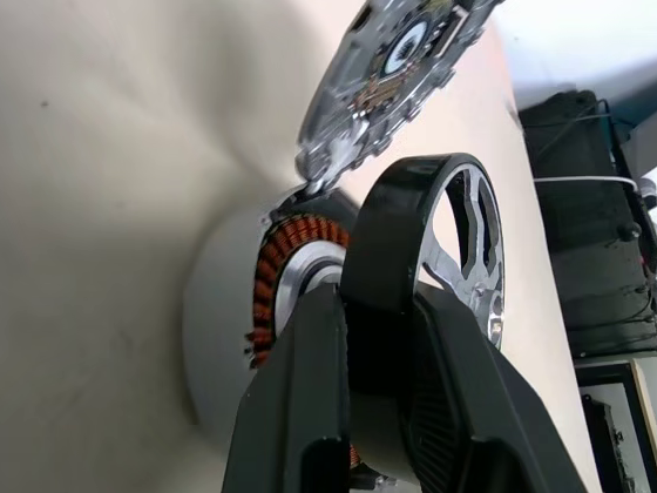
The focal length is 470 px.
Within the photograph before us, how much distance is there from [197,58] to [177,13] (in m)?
0.01

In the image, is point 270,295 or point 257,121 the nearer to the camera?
point 270,295

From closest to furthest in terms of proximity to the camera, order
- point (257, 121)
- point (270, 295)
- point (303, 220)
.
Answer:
point (270, 295)
point (303, 220)
point (257, 121)

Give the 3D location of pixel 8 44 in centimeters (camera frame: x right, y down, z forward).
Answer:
(-6.8, -4.3, 9.9)

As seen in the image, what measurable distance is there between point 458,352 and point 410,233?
2.9 centimetres

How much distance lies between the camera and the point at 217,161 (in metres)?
0.14

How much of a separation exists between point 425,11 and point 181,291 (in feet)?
0.31

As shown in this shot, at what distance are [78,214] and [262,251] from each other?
4.2 centimetres

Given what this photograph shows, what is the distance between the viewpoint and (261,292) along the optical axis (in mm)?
111

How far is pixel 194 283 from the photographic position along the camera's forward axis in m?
0.11

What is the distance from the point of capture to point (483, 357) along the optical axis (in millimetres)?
66

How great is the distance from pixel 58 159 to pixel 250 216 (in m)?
0.04

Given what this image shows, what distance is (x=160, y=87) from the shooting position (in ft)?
0.42

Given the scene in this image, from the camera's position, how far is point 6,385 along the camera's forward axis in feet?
0.27

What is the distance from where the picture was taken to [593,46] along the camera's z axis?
0.82 m

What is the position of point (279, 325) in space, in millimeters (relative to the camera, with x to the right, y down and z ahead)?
(-12, 19, 112)

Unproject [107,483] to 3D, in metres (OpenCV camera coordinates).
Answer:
(-0.044, 0.047, 0.091)

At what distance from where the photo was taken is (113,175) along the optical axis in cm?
11.1

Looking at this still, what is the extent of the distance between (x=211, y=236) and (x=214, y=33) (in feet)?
0.24

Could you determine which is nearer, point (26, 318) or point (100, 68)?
point (26, 318)

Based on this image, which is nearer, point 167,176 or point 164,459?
point 164,459

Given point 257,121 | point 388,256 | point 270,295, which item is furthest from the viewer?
point 257,121

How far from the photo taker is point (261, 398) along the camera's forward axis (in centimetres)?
6.4
